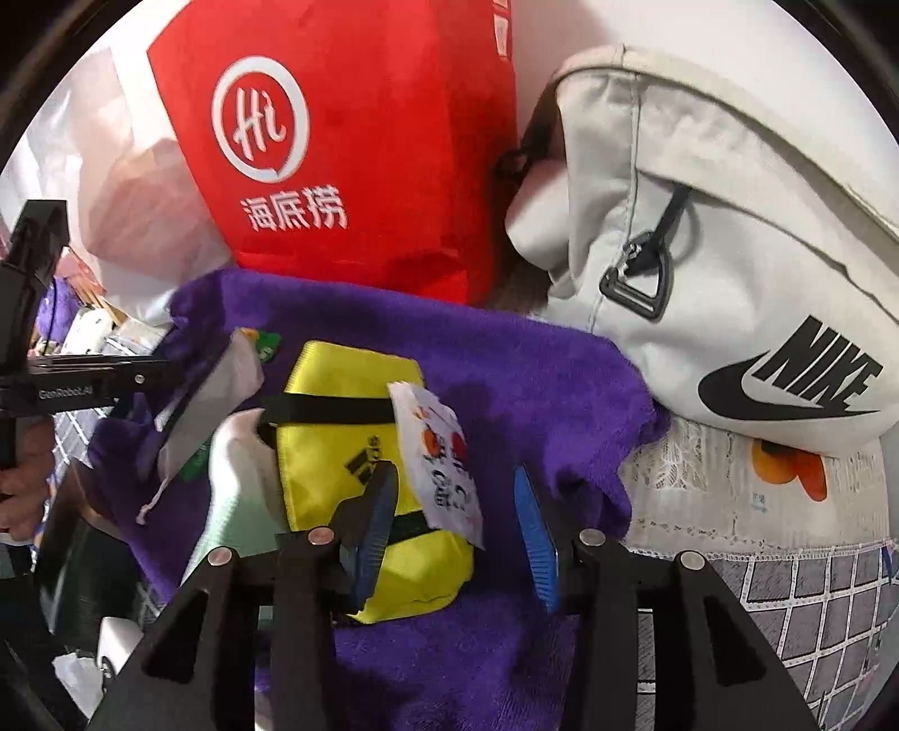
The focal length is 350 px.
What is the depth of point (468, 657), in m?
0.109
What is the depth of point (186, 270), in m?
0.241
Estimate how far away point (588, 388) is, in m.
0.152
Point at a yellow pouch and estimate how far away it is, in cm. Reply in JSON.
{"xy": [349, 450], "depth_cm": 12.1}
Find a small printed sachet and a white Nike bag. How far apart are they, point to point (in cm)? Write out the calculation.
Small printed sachet: pixel (444, 456), depth ≈ 12.8 cm
White Nike bag: pixel (731, 253), depth ≈ 10.3 cm
Offset in the image plane ≈ 14.4 cm
Depth offset = 12.8 - 10.3 = 2.5 cm
Total distance = √(offset in the image plane² + depth offset²) = √(14.4² + 2.5²) = 14.6 cm
